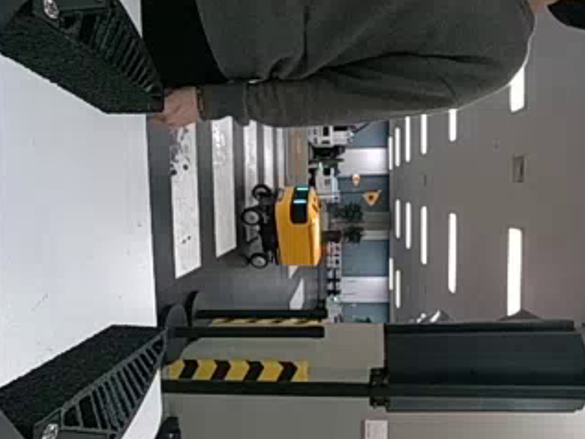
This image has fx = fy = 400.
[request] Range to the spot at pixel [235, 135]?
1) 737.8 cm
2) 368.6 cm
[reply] 2
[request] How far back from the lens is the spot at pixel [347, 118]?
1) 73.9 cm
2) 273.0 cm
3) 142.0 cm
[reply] 1
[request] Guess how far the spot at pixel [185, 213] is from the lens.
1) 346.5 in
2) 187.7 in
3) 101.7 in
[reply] 3
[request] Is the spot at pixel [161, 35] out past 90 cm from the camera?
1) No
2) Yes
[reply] 1
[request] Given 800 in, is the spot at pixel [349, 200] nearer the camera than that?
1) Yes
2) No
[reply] 1
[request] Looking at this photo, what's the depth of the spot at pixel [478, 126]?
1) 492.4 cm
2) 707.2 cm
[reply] 1
